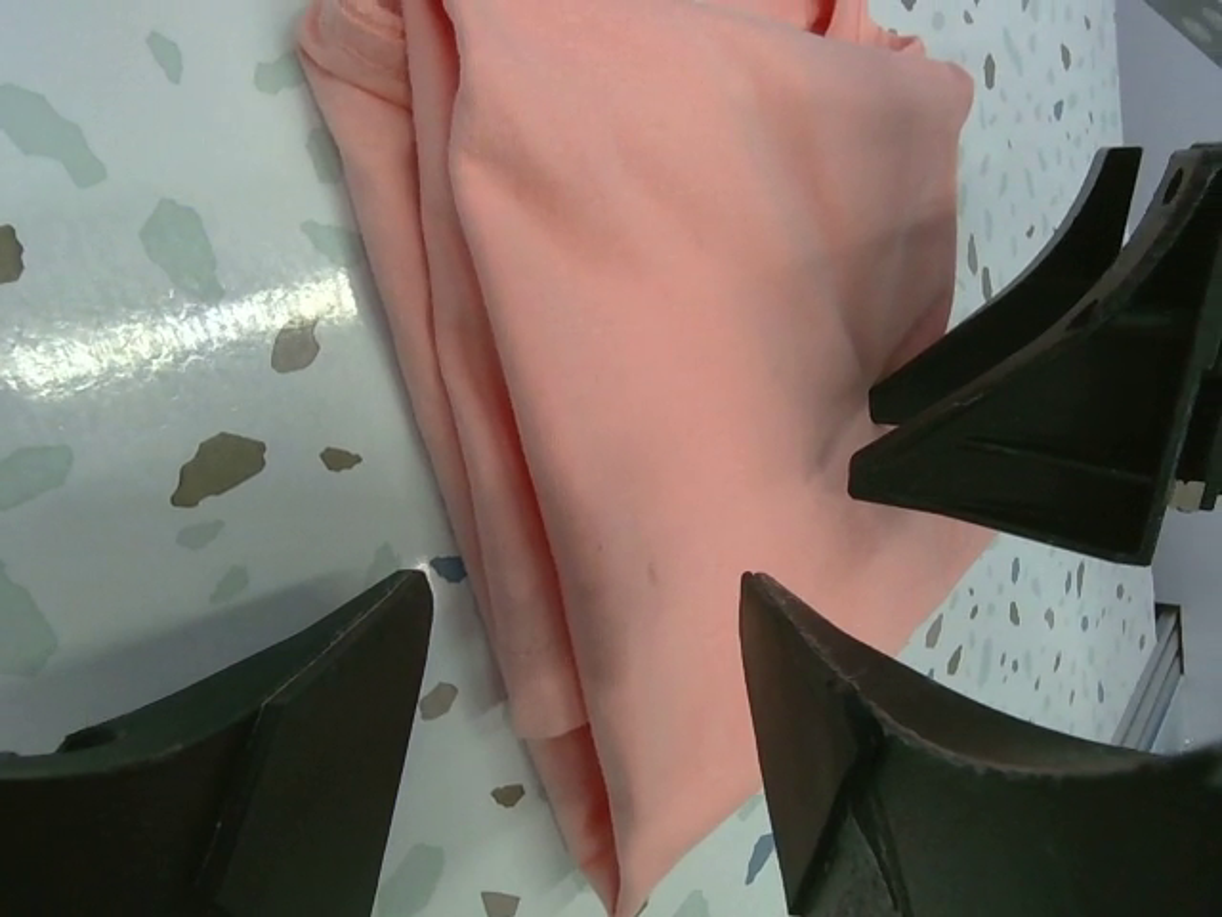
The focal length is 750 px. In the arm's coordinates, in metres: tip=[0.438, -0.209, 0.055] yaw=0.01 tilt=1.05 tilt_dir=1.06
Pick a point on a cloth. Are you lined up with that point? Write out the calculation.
Cloth: at (655, 220)
Going straight down, the gripper lands at: (506, 572)
Error right in the picture: about 0.035 m
Error up in the picture: about 0.085 m
Picture right, in the arm's axes = (cos(yaw), sin(yaw)) = (cos(0.01), sin(0.01)) = (1.000, 0.010)
Picture up, in the arm's axes = (-sin(yaw), cos(yaw)) = (-0.010, 1.000)
Move = error right * picture right + error up * picture up = 0.035 * (1.000, 0.010) + 0.085 * (-0.010, 1.000) = (0.034, 0.085) m
New position = tip + move = (0.438, -0.209) + (0.034, 0.085) = (0.472, -0.124) m
Distance to move = sqrt(0.034^2 + 0.085^2) = 0.092 m
Lined up (within 0.02 m)? 0.092 >= 0.02, so no
